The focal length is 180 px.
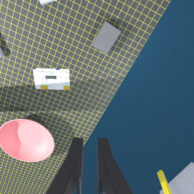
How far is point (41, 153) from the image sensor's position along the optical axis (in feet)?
1.708

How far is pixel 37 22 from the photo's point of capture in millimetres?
374

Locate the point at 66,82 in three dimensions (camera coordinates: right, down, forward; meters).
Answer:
(-0.075, -0.035, 0.437)

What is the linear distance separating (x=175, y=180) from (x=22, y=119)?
202.7cm

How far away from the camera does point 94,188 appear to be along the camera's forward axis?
6.831 ft

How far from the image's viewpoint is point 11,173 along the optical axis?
1.946ft

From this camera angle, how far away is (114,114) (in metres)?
1.595

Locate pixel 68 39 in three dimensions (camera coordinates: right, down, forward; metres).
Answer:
(-0.062, -0.124, 0.391)

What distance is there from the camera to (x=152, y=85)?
1.467m

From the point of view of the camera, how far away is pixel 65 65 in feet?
1.373

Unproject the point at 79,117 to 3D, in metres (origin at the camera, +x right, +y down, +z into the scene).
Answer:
(-0.048, 0.056, 0.487)

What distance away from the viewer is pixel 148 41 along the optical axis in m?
1.307

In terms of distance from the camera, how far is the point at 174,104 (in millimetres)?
1556
